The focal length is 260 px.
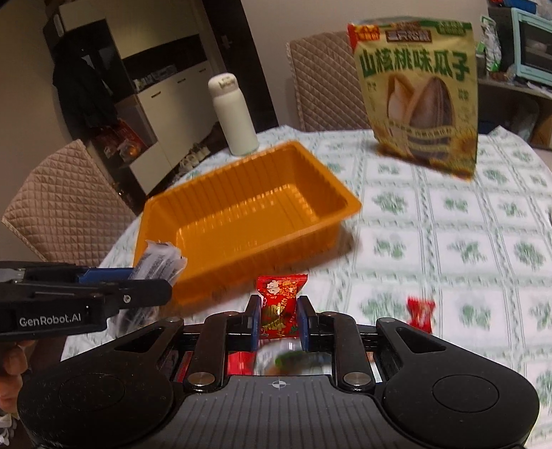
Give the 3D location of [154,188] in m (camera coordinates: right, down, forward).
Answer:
(-1.057, -0.321, 2.143)

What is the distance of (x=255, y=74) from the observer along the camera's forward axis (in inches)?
106.96

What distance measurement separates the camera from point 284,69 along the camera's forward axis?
47.12 inches

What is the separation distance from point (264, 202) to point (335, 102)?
2.687 feet

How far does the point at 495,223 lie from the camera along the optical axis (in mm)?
268

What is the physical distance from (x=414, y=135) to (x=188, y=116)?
2.511 metres

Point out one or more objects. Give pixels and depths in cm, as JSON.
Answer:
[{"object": "white bottle", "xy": [235, 113], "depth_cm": 52.0}, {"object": "red candy packet", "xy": [281, 302], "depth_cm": 14.0}, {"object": "empty orange plastic tray", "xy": [244, 220], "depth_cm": 40.2}]

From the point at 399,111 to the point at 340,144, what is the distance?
0.166 metres

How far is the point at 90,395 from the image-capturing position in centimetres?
4.0

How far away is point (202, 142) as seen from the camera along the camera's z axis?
2.643 meters

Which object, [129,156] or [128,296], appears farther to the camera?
[129,156]

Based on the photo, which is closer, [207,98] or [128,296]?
[128,296]

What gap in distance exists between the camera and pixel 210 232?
402 millimetres

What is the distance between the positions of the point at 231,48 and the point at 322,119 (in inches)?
89.91

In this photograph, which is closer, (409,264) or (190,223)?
(409,264)

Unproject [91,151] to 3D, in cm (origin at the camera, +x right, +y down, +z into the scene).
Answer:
(-159.2, -65.7, 183.6)

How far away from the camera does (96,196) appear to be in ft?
2.745

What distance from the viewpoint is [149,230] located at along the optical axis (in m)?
0.350
